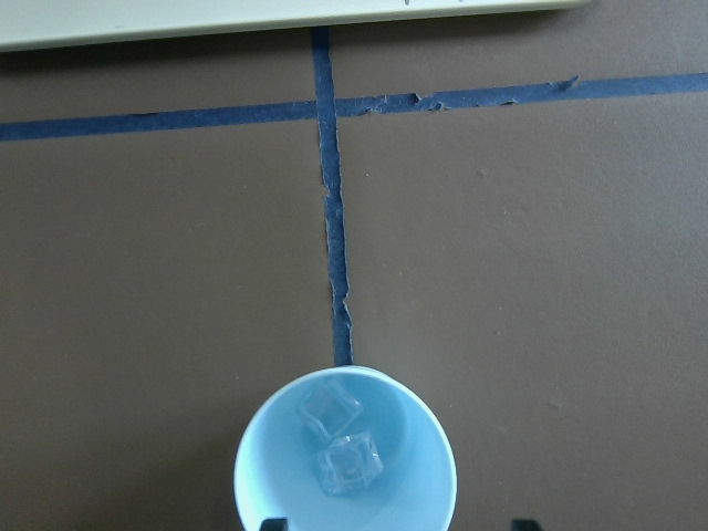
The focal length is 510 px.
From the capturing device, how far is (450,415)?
26.0 centimetres

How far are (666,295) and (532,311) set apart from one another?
71 mm

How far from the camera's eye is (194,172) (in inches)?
10.52

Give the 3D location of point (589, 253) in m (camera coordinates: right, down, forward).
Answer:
(0.122, -0.005, 0.266)

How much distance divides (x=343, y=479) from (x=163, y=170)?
0.592 feet

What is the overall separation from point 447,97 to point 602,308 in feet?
0.447

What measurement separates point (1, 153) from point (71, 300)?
0.284ft

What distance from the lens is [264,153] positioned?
26.8 cm

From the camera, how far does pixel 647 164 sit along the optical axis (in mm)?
270

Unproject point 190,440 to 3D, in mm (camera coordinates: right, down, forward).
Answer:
(-83, 89, 258)

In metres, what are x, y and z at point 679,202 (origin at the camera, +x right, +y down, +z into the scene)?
(0.171, -0.032, 0.269)

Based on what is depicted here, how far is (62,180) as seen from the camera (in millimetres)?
266

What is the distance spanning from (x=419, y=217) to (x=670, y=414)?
163mm

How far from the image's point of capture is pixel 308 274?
0.867 feet

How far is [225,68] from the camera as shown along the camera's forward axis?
0.889 ft

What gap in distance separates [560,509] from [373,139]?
0.693ft

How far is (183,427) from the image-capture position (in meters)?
0.258

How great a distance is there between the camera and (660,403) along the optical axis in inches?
10.29
